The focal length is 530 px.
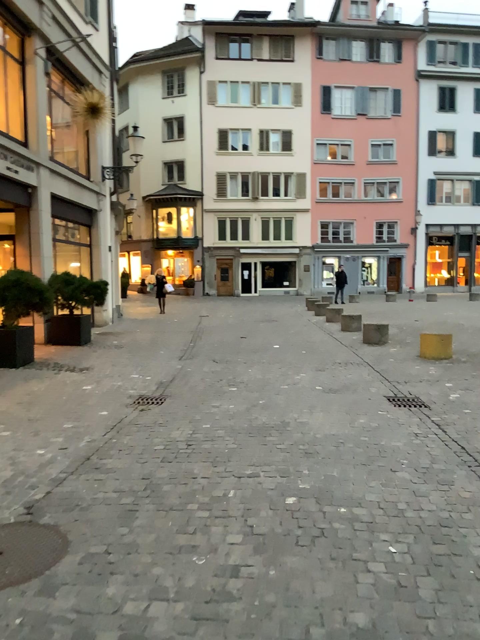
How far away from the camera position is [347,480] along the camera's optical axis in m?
3.67

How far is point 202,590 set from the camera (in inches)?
93.2

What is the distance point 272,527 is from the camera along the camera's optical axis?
9.72 feet

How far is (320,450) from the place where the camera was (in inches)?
170

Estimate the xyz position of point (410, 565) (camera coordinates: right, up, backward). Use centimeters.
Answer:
(82, -120, -255)

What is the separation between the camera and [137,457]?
4.25 m

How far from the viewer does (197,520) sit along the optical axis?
3.09m

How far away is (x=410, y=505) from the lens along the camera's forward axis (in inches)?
128

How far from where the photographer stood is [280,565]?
2562 millimetres

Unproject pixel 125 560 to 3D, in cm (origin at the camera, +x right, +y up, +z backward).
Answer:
(-57, -123, -266)

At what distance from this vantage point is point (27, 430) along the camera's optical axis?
4.97 m

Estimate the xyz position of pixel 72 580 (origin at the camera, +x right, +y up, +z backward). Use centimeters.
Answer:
(-78, -125, -251)

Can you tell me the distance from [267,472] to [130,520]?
110cm

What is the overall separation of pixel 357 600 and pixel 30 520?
1.98m
